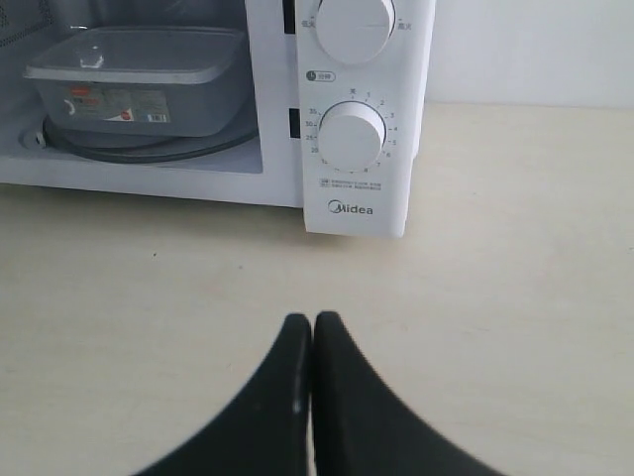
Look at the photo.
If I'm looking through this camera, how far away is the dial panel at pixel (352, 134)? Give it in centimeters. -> 31.5
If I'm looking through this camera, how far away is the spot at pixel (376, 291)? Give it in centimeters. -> 35.8
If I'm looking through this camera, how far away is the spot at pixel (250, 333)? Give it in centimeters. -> 33.0
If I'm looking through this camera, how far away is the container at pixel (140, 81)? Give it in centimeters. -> 40.7
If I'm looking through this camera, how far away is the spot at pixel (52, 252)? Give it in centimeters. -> 41.1
